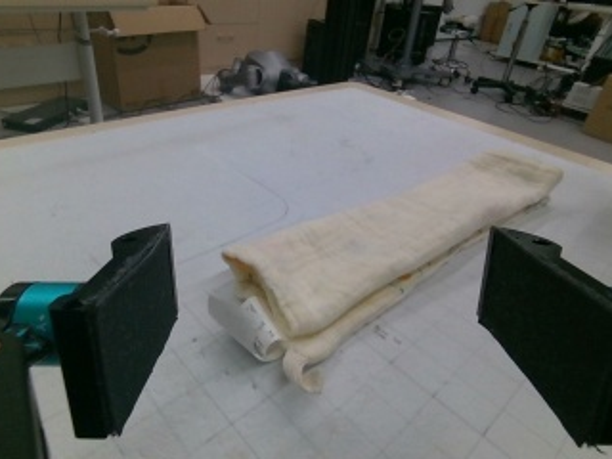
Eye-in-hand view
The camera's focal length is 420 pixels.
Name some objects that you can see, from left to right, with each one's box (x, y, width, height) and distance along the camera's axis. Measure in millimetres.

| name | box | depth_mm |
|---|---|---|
| cardboard box | [90, 6, 117, 105] | 2295 |
| beige folded towel | [222, 153, 340, 239] | 229 |

